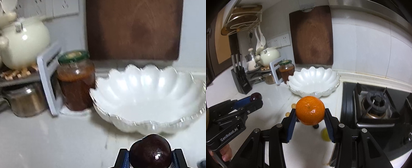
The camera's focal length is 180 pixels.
Q: what depth is the surface at [186, 62] at
(in cm) Number only.
A: 52.0
Q: In this image, which is closer: the white counter at [21, 158] or the dark plum at [151, 154]?
A: dark plum
Q: Which has the larger depth value, the blueberry at [205, 164] or the scalloped white bowl at [149, 96]?
A: scalloped white bowl
Q: So how far is the scalloped white bowl at [149, 96] from the blueberry at [205, 164]? (in cm) Number only.
A: 26.4
Q: Which is more close to camera, the surface at [1, 76] or the surface at [200, 106]?
A: surface at [200, 106]
